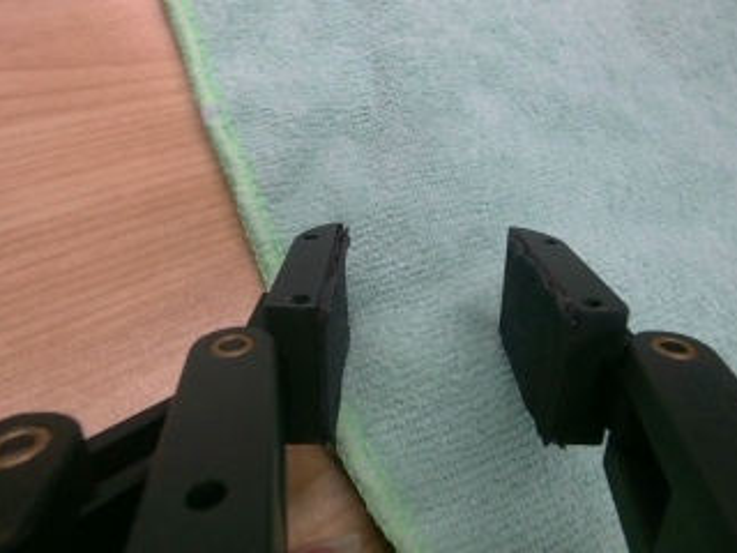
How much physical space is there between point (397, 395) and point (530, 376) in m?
0.025

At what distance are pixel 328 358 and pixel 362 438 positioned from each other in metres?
0.022

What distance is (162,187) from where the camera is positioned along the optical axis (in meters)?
0.122

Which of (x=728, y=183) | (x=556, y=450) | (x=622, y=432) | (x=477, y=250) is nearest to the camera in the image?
(x=622, y=432)

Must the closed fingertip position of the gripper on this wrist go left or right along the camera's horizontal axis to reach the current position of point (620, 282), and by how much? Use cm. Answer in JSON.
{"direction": "right", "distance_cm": 5.1}

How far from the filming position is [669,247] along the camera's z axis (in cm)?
12.7

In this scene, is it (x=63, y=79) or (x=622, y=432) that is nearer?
(x=622, y=432)

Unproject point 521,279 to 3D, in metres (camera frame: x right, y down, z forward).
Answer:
(0.028, 0.001, 0.091)

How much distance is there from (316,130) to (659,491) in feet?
0.335

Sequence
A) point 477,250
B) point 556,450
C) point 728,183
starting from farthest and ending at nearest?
1. point 728,183
2. point 477,250
3. point 556,450

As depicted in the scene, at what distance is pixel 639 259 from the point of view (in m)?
0.123

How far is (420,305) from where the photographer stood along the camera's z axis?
105 millimetres

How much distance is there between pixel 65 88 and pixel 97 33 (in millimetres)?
22

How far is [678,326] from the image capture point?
0.370 feet

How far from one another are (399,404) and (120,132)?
0.316ft

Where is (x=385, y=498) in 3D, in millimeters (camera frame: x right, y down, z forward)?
(3, 39, 87)

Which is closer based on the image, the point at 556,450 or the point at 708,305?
the point at 556,450

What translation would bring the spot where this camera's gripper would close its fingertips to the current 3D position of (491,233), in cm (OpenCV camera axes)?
(2.0, -0.6, 1.2)

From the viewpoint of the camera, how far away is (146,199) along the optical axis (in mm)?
120

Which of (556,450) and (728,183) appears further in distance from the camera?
(728,183)

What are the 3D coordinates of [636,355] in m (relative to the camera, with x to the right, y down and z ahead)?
(0.038, 0.011, 0.068)

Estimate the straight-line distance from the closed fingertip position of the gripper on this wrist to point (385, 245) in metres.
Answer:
0.007

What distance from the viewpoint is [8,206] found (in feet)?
0.376

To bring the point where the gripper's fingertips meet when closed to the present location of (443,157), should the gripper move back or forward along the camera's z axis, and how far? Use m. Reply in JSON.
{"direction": "forward", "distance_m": 0.023}

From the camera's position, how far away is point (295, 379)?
0.250 ft

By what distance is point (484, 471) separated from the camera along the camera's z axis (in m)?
0.091
